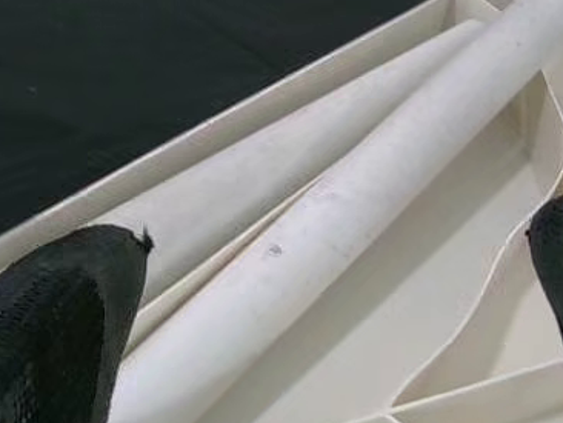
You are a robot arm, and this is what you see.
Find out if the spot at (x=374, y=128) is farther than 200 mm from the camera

yep

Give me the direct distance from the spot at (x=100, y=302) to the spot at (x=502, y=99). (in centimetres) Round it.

approximately 25 cm

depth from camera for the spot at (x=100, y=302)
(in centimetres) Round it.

approximately 8 cm

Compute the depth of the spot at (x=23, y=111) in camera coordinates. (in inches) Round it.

approximately 13 in

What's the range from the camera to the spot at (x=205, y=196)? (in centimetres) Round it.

approximately 23 cm

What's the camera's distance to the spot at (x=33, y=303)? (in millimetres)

approximately 72 mm

